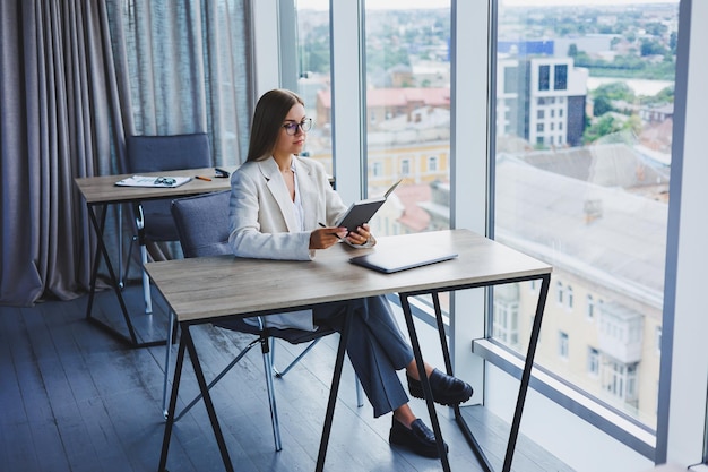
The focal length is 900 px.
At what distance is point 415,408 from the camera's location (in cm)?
347

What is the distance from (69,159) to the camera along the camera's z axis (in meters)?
5.05

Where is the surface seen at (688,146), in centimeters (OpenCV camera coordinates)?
(88, -24, 238)

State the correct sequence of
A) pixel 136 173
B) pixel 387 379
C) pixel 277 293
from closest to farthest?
pixel 277 293 < pixel 387 379 < pixel 136 173

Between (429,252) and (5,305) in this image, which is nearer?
(429,252)

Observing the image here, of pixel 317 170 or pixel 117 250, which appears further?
pixel 117 250

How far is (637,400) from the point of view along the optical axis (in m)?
2.77

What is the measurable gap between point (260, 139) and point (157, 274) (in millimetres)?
623

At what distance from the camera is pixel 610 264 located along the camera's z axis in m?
2.83

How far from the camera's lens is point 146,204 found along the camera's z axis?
4898mm

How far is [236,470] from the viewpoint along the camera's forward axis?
119 inches

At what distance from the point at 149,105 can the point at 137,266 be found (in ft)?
3.15

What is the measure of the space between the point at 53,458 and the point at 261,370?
1.01 meters

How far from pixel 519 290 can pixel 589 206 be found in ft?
1.76

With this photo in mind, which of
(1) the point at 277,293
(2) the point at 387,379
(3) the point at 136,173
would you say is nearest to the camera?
(1) the point at 277,293

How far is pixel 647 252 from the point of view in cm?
267

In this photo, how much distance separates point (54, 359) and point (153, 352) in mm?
437

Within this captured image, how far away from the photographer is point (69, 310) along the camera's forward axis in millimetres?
4852

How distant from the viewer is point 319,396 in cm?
358

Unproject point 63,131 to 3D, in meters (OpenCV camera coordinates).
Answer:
(-1.60, -0.57, 4.98)

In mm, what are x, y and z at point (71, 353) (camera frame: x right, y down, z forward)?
(-1301, 542, 4164)

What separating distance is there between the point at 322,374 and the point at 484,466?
1.03 m

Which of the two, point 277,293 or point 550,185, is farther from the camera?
point 550,185
